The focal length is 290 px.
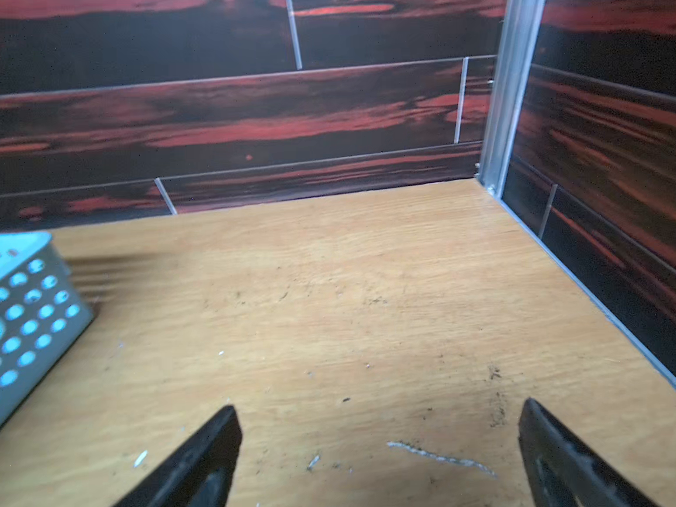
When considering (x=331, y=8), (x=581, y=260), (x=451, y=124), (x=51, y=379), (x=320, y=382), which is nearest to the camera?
(x=320, y=382)

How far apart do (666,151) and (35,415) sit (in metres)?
0.52

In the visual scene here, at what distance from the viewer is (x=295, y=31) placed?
1.208 feet

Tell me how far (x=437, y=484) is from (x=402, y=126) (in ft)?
1.36

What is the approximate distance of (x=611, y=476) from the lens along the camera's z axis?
2.27 inches

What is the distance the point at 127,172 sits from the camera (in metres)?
0.46

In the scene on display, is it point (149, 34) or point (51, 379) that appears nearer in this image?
point (51, 379)

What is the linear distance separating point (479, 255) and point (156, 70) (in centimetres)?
44.5

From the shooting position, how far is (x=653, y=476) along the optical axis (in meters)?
0.15

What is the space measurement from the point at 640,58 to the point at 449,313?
10.35 inches

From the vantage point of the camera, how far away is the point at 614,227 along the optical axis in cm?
27.1

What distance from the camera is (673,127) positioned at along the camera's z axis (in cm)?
20.7

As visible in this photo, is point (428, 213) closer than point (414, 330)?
No

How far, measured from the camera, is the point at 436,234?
34.9 centimetres

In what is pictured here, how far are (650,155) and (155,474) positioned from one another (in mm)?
374

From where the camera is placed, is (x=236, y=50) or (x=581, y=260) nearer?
(x=581, y=260)

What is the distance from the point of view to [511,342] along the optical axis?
224 millimetres

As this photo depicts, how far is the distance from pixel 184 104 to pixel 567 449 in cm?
49.0

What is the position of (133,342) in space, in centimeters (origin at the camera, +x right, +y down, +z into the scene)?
(-17.4, 7.2, 27.3)

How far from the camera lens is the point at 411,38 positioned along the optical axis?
376 mm

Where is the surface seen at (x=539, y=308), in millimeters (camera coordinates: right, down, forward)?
(183, 46, 248)

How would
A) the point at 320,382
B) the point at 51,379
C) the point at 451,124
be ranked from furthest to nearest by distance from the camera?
the point at 451,124, the point at 51,379, the point at 320,382

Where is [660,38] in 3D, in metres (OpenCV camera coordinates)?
(0.260, -0.162, 0.208)
